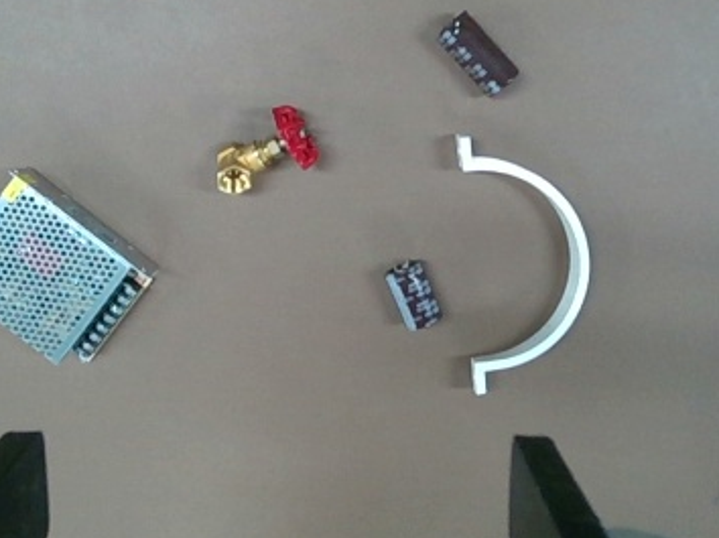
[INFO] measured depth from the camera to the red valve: 56 cm
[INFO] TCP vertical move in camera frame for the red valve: up
